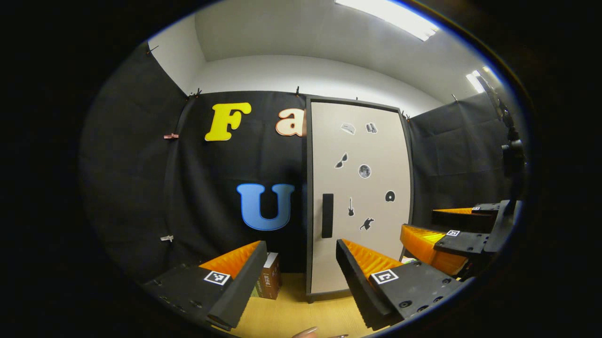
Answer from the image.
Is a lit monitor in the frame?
nope
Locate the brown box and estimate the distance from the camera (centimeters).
(269, 282), 40.5 cm
